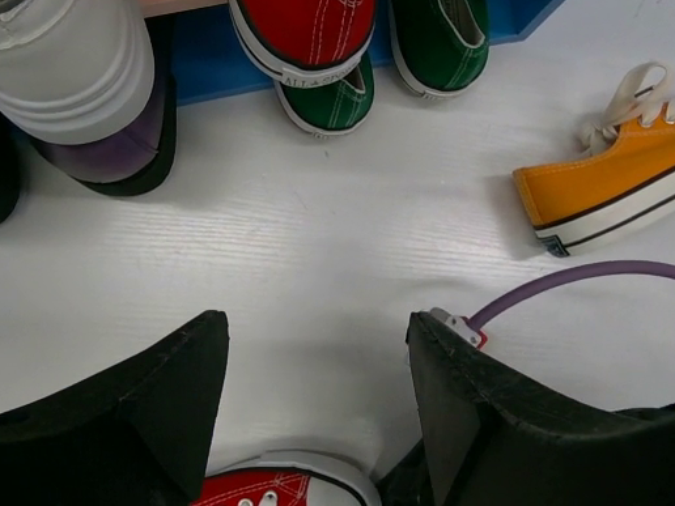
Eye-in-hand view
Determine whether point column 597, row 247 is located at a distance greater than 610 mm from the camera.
No.
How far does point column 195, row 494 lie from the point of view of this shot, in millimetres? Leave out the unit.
116
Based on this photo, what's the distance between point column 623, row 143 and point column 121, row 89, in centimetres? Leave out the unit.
33
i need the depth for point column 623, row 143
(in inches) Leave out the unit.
14
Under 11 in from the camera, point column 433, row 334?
Yes.
